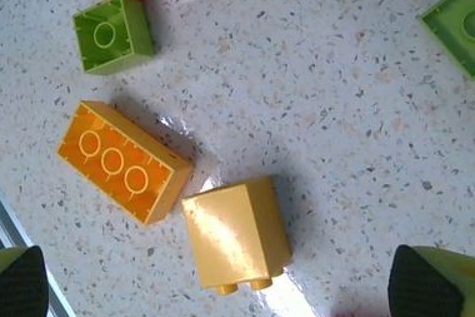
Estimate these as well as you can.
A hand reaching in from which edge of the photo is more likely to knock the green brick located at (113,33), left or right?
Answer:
left
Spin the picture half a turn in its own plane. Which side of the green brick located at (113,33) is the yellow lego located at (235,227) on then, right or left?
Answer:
left
